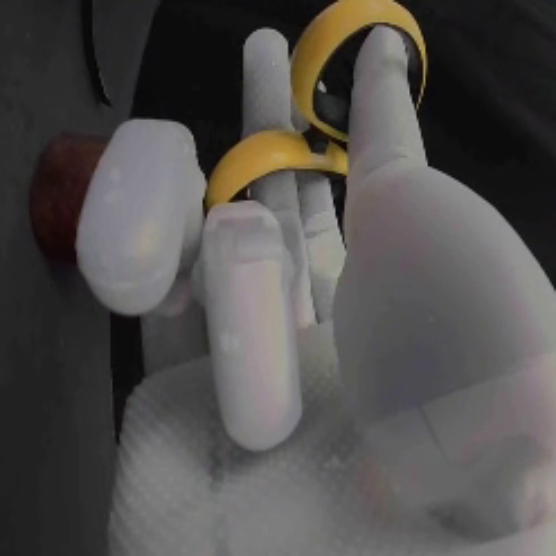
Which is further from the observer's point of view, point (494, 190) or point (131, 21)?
point (494, 190)

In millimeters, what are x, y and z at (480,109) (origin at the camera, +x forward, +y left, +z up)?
(657, -564, 367)

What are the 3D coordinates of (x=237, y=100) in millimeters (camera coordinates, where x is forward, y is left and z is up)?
(614, 100, 298)

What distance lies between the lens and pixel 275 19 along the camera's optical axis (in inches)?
23.66

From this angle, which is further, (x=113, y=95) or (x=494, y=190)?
(x=494, y=190)

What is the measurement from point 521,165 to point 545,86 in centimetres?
31.1

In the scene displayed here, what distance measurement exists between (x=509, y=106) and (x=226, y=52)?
0.834m

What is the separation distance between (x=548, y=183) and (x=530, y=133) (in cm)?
15.2

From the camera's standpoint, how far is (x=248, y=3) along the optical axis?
0.595 m

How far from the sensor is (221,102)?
615 millimetres

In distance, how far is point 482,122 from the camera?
66.1 cm

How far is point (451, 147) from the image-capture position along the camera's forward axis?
663mm

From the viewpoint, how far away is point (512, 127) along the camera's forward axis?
666 millimetres

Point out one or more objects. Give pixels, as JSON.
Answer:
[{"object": "scissors", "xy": [347, 66]}]

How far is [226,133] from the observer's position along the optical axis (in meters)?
0.621

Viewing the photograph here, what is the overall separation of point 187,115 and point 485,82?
2.693 feet

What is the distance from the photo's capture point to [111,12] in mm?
238
